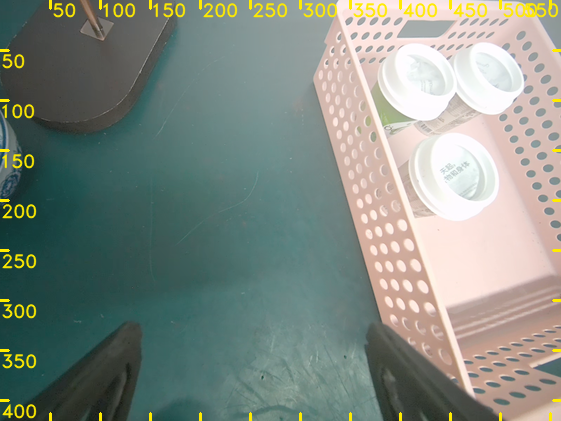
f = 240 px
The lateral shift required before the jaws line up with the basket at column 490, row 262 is 262 mm to the right.
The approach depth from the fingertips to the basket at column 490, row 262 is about 144 mm.
